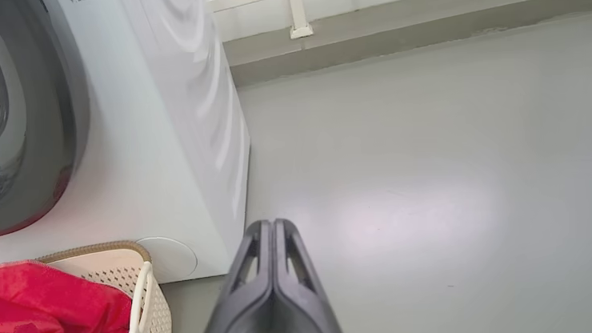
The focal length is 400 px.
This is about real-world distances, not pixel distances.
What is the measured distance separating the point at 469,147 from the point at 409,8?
0.675m

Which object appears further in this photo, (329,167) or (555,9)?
(555,9)

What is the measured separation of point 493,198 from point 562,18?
766 mm

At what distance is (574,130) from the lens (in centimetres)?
77.7

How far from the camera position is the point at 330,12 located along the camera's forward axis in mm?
1358

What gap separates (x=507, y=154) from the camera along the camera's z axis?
2.496ft

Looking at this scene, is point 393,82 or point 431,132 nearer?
point 431,132

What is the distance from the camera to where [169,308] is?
609 millimetres

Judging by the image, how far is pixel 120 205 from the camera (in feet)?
1.718

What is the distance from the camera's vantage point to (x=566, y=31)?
42.74 inches

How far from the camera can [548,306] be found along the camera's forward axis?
20.66 inches

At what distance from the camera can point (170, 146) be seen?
1.545 feet

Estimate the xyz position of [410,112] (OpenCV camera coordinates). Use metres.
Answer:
(0.257, -0.124, 0.938)

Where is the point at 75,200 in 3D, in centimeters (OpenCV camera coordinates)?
(-30.5, 4.7, 51.4)

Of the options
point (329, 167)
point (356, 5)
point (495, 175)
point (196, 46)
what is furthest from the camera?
point (356, 5)

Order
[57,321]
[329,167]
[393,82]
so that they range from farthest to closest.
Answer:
[393,82], [329,167], [57,321]

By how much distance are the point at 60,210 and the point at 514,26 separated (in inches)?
48.83

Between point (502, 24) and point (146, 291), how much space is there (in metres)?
1.195

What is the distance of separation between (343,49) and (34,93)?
0.972 metres

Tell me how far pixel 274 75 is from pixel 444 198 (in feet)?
2.298

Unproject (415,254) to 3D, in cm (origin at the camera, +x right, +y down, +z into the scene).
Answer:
(18.0, 13.4, 62.5)

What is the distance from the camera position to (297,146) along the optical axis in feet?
3.020
